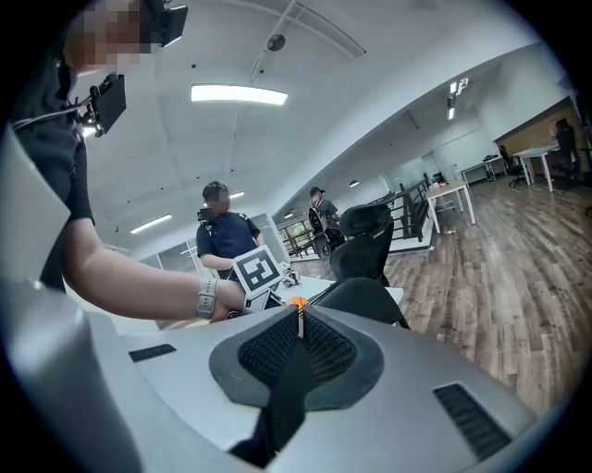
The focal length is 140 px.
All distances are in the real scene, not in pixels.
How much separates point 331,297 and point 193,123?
3.345 metres

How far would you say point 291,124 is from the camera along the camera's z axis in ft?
9.650

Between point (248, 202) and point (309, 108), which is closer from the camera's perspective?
point (309, 108)

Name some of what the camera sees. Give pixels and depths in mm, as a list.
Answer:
- dark chair (365, 300): 292 mm

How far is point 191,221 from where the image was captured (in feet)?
13.129

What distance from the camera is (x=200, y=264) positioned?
393.1 cm

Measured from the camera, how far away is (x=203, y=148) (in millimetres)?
2509

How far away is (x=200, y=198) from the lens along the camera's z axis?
166.19 inches

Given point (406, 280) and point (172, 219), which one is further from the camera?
point (172, 219)

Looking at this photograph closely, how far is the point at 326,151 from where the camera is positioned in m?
2.714

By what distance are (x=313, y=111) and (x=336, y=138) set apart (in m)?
0.890

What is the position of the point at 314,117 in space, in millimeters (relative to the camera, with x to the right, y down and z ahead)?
(344, -2590, 2504)

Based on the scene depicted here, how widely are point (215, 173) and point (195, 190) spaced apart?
3.680ft

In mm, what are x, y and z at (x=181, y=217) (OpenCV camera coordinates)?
(-3934, -615, 3844)

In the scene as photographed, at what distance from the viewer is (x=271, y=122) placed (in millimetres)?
2690

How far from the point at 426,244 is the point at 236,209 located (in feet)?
18.028

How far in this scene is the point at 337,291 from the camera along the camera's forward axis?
0.288 metres

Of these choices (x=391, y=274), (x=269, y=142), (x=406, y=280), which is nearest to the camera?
(x=406, y=280)
